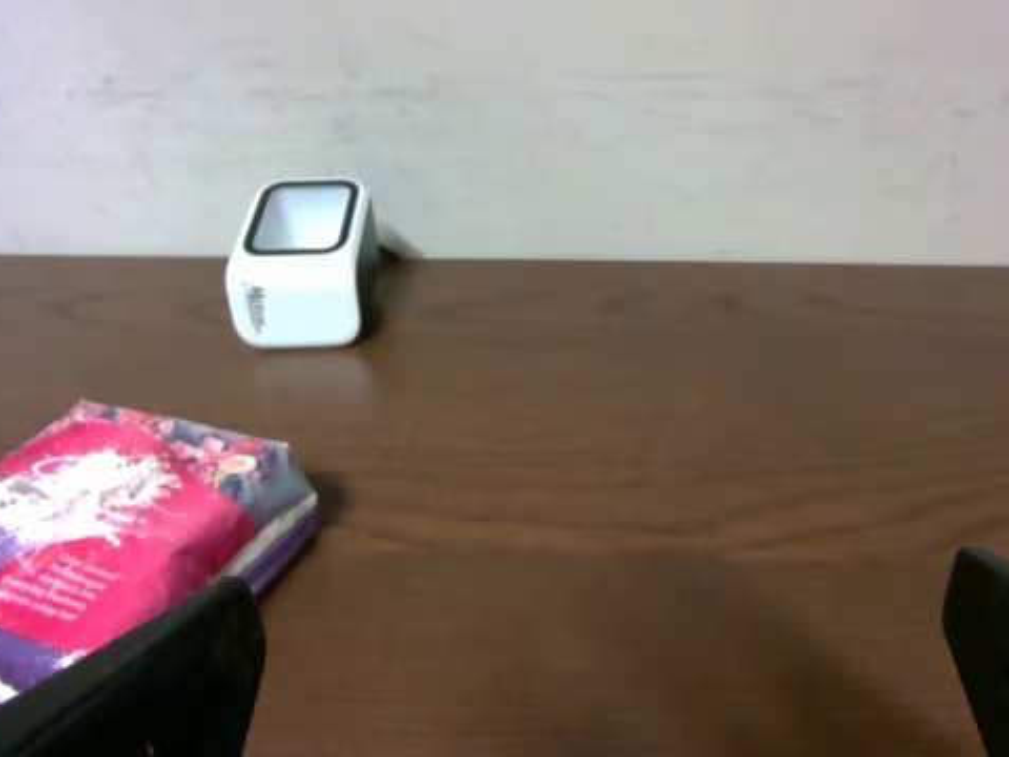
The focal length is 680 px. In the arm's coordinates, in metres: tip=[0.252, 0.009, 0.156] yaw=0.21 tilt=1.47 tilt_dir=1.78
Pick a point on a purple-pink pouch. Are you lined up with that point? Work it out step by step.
Purple-pink pouch: at (143, 503)
Spot straight below the gripper: below the image
Offset right in the image ≈ -0.172 m
Offset up in the image ≈ 0.135 m
Image right, in the arm's axes = (cos(yaw), sin(yaw)) = (cos(0.21), sin(0.21)) = (0.978, 0.208)
Image up, in the arm's axes = (-sin(yaw), cos(yaw)) = (-0.208, 0.978)
Move = offset right × image right + offset up × image up = -0.172 × (0.978, 0.208) + 0.135 × (-0.208, 0.978) = (-0.196, 0.096) m
Goal = tip + move = (0.252, 0.009) + (-0.196, 0.096) = (0.056, 0.105) m
Distance to move = √((-0.196)² + 0.096²) = 0.218 m
Lined up (within 0.02 m)? 0.218 ≥ 0.02, so no
